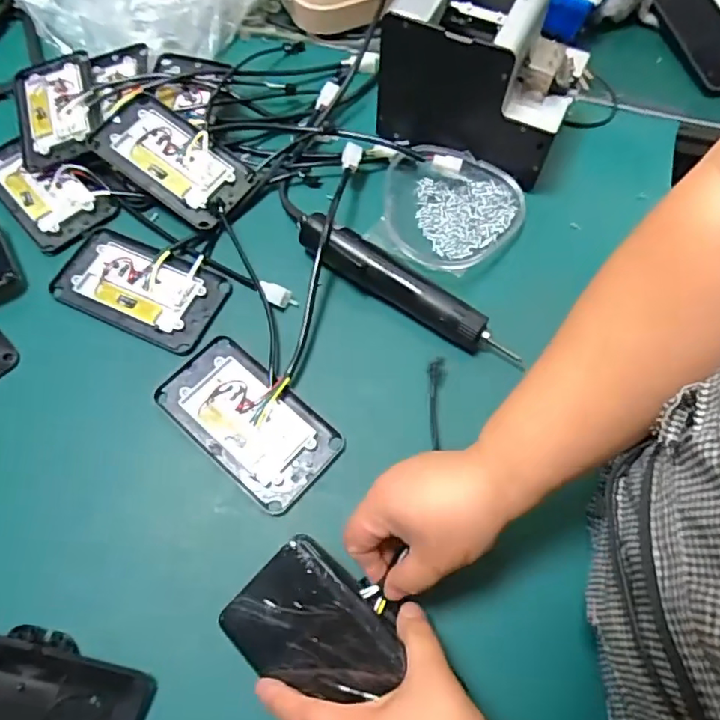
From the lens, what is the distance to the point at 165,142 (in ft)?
1.888

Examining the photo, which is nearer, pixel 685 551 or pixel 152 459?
pixel 685 551

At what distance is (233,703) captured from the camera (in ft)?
1.339

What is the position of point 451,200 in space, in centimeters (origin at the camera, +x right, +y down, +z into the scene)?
(9.5, -16.6, 58.8)

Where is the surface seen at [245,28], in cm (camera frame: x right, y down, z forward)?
(-14.3, -41.4, 70.7)

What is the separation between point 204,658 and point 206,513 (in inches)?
4.19

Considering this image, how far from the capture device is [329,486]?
18.54 inches

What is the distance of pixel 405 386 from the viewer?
1.669 feet

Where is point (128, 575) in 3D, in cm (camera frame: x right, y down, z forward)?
(-18.9, 17.5, 46.2)

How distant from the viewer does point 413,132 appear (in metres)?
0.591

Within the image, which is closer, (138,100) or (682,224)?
(682,224)

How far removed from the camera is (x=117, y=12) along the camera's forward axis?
2.116ft

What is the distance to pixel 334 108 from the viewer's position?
0.636m

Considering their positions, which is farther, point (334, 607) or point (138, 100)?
point (138, 100)

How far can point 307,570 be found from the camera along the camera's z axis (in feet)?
1.231

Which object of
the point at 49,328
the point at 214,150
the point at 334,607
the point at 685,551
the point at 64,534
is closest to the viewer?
the point at 685,551

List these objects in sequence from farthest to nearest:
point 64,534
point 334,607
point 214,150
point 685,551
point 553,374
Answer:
point 214,150, point 64,534, point 334,607, point 553,374, point 685,551

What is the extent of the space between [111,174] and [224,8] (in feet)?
0.878

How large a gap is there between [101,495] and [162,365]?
0.121 meters

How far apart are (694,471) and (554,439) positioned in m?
0.078

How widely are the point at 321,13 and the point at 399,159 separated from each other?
0.757 feet

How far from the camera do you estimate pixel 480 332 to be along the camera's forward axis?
50.5 cm

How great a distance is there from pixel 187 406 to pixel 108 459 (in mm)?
83
